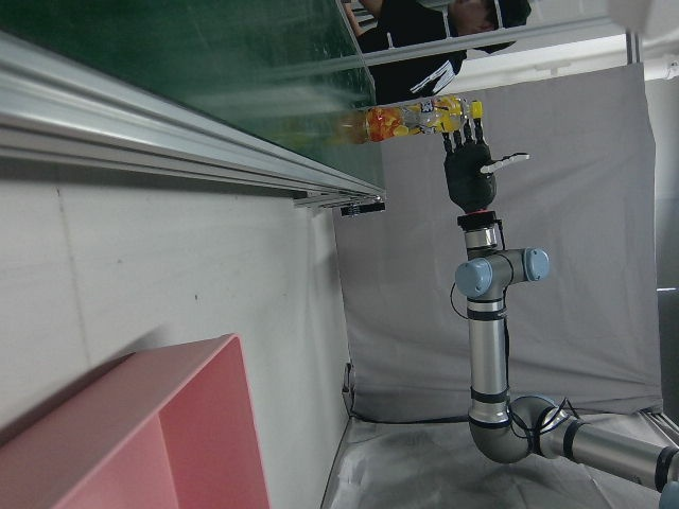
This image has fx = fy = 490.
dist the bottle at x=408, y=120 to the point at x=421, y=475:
87 cm.
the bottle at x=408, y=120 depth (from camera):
105 cm.
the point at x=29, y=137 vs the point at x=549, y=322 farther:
The point at x=549, y=322.
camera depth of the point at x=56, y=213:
40 cm.
